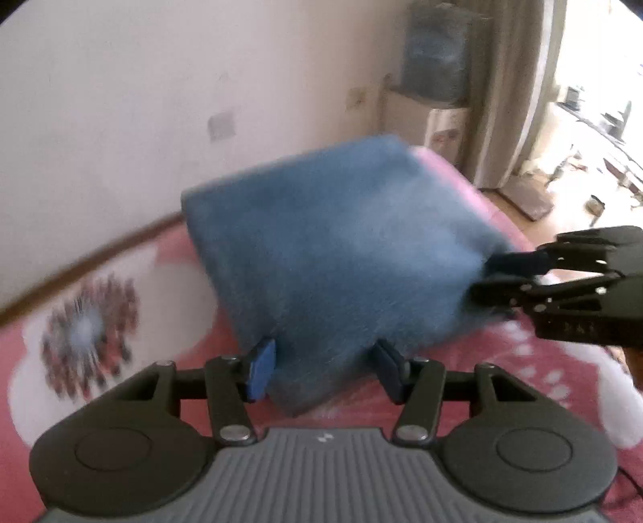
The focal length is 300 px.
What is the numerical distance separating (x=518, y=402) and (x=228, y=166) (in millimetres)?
1138

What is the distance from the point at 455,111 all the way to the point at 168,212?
45.04 inches

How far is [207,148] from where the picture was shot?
93.4 centimetres

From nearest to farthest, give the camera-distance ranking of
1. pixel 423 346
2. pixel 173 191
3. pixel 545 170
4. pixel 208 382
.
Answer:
pixel 208 382
pixel 423 346
pixel 173 191
pixel 545 170

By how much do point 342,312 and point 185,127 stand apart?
0.962 m

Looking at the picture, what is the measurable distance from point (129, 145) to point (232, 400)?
103.5 cm

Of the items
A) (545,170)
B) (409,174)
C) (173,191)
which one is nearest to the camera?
(409,174)

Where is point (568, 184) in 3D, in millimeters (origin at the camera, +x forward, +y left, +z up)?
(1156, -1293, 499)

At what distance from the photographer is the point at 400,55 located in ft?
2.960

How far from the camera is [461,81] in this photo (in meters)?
0.830

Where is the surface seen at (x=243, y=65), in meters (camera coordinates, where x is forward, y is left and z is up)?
(0.763, 0.258, 0.674)

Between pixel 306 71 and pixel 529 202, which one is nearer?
pixel 306 71

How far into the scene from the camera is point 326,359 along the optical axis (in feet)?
0.530

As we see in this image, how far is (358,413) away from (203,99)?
0.996 m

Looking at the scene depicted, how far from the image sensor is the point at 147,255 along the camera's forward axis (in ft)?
0.753

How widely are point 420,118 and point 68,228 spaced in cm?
137.9

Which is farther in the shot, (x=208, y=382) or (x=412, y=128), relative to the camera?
(x=412, y=128)

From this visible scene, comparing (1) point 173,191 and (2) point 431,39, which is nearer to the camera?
(2) point 431,39

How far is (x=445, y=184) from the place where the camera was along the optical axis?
0.886 feet

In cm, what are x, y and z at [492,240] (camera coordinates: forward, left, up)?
(22.3, -13.9, 3.1)

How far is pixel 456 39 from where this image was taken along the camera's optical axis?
2.255 feet

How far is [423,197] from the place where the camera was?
249 mm

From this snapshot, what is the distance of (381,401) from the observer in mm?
160
